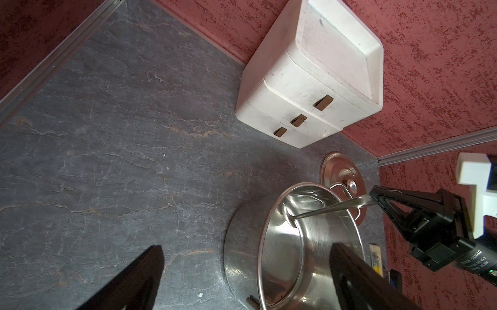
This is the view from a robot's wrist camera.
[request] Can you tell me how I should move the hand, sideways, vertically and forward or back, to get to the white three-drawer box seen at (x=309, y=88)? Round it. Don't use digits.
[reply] Thirteen centimetres right, four centimetres up and thirty-two centimetres forward.
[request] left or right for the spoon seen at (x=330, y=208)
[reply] Right.
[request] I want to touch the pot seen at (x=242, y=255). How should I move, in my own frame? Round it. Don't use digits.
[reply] One centimetre left, twenty centimetres down and fourteen centimetres forward.
